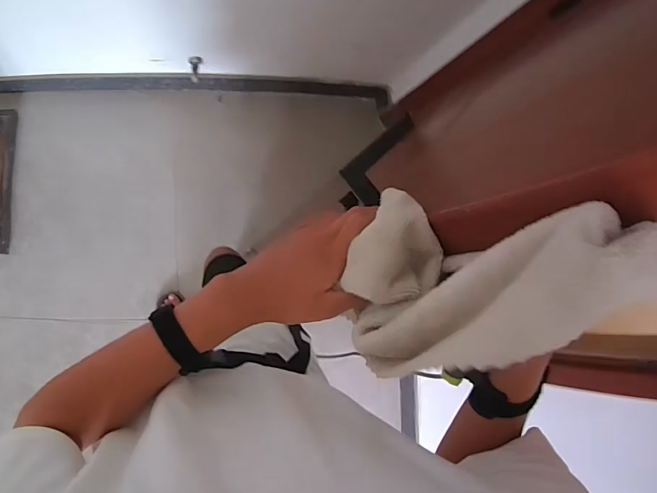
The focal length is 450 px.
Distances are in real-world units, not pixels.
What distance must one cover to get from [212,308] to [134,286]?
3.412 ft

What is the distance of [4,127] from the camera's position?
3.731 feet

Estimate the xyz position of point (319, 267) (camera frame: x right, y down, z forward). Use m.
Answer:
(-0.007, 0.018, 0.385)

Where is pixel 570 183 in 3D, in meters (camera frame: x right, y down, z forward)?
(0.145, -0.033, 0.235)

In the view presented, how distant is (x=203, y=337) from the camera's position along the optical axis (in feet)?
1.221

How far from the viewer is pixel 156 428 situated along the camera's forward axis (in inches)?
12.72

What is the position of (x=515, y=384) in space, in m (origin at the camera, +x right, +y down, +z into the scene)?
(0.151, 0.115, 0.328)

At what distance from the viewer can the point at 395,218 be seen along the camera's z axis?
1.184 feet

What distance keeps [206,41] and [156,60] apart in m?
0.170

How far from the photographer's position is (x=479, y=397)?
1.174 ft

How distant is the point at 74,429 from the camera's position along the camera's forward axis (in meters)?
0.330

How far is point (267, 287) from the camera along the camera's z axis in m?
0.382

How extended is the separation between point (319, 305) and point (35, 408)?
28.3cm

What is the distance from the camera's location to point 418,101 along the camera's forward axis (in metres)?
1.414

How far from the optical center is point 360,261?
1.178 feet

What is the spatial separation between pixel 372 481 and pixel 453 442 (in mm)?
159
